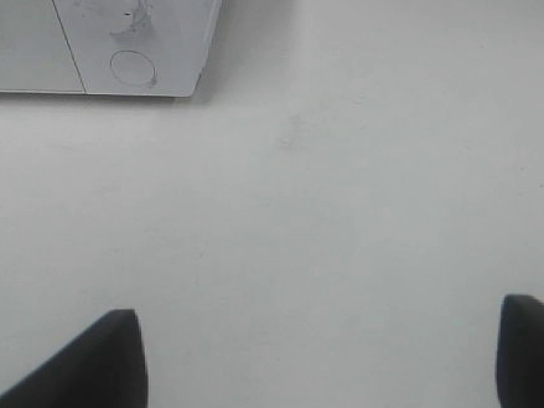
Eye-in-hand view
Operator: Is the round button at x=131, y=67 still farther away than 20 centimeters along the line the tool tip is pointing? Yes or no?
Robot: yes
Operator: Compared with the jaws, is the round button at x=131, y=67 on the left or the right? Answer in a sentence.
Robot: Aligning the TCP with the round button at x=131, y=67 requires a shift to the left.
